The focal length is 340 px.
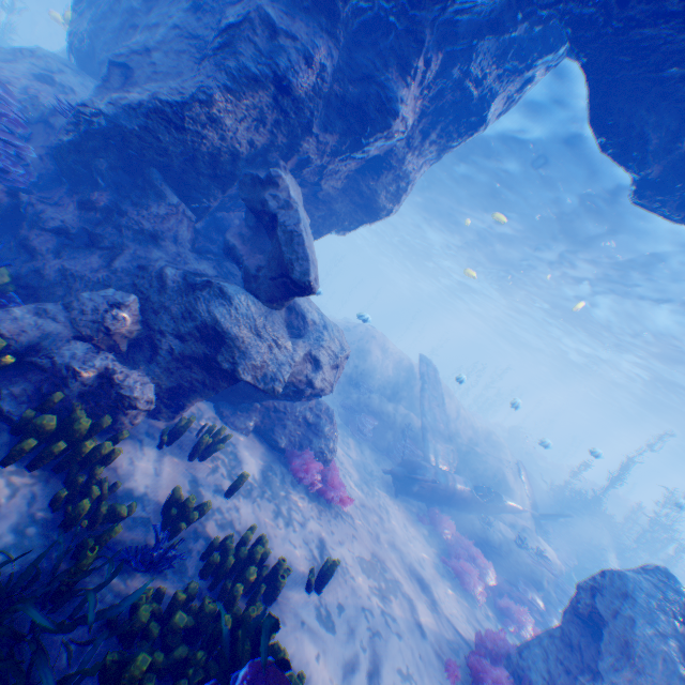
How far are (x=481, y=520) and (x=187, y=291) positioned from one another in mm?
13765

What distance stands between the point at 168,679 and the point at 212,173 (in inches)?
304

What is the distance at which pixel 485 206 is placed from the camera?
1941 centimetres

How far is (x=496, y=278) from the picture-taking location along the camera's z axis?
2955cm

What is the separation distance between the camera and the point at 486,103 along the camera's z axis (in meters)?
8.08

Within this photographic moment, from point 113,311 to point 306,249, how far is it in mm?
3139

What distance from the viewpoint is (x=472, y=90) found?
25.3 ft

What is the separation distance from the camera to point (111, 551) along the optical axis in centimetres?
426

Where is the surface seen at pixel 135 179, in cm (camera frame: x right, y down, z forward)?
(-419, -330, 693)

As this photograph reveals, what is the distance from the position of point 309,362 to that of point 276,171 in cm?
376

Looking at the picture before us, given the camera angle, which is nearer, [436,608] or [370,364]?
[436,608]

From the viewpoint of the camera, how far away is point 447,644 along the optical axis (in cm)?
665

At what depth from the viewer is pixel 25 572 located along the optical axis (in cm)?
327

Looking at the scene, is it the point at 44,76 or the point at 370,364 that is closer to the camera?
the point at 44,76

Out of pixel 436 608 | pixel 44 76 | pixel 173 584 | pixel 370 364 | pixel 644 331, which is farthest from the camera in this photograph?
pixel 644 331

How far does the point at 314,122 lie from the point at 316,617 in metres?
8.86

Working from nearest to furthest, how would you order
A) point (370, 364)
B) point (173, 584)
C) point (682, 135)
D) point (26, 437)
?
point (26, 437), point (173, 584), point (682, 135), point (370, 364)

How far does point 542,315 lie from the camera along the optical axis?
30094mm

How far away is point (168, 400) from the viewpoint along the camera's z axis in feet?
20.5

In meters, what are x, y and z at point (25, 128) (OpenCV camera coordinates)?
(-5.87, -3.95, 6.34)

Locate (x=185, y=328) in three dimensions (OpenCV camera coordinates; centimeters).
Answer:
(-268, -25, 586)

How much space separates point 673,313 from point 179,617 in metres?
22.3

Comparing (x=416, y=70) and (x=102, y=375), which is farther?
(x=416, y=70)
